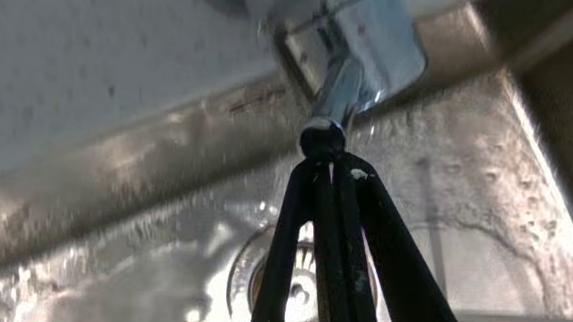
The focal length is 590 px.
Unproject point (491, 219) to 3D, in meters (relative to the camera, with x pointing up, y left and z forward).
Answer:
(-0.048, -0.166, 0.476)

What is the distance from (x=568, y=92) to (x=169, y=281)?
32.7 centimetres

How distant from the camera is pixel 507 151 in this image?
1.590ft

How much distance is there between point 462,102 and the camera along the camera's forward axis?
486 millimetres

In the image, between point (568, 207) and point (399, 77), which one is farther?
point (568, 207)

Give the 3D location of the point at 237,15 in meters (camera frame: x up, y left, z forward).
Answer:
(0.061, 0.021, 0.252)

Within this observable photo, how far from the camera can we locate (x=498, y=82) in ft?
1.599

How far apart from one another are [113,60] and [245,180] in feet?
0.721

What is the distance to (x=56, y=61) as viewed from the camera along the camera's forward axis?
0.243 m

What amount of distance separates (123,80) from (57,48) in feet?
0.099

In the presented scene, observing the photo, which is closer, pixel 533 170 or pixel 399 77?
pixel 399 77

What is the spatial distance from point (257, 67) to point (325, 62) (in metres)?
0.083

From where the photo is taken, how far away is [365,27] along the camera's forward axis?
0.568 ft

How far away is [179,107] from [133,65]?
0.025 meters

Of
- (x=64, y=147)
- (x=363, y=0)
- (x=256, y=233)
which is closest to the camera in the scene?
(x=363, y=0)

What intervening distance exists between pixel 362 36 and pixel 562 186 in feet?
1.207

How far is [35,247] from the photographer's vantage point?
0.420 metres

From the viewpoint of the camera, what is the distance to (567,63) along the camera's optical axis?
42.9 cm

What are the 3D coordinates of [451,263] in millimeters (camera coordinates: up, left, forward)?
(-83, -132, 468)

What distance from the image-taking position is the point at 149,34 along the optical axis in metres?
0.250

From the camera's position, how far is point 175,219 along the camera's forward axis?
443 mm

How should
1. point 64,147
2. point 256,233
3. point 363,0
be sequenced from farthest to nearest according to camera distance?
point 256,233 → point 64,147 → point 363,0

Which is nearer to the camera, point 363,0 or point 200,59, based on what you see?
point 363,0
